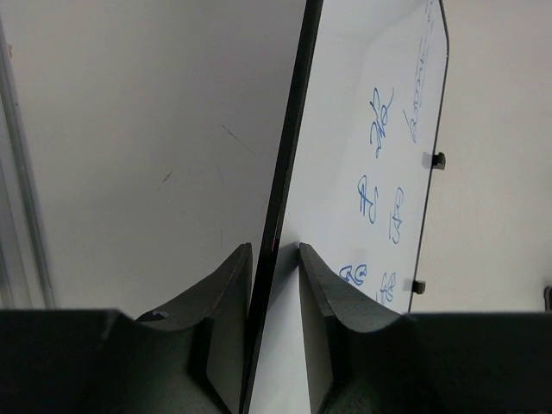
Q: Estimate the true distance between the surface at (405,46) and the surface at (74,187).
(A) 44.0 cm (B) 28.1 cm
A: (B) 28.1 cm
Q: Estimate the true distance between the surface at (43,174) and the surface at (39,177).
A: 0.4 cm
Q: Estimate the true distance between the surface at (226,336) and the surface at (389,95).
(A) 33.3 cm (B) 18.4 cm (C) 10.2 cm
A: (B) 18.4 cm
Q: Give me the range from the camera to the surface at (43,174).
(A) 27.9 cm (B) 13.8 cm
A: (A) 27.9 cm
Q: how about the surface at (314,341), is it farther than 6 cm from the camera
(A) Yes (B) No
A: (A) Yes
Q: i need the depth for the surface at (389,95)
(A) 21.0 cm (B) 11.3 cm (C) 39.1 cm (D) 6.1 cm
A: (A) 21.0 cm
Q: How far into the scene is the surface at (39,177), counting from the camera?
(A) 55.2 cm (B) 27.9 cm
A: (B) 27.9 cm
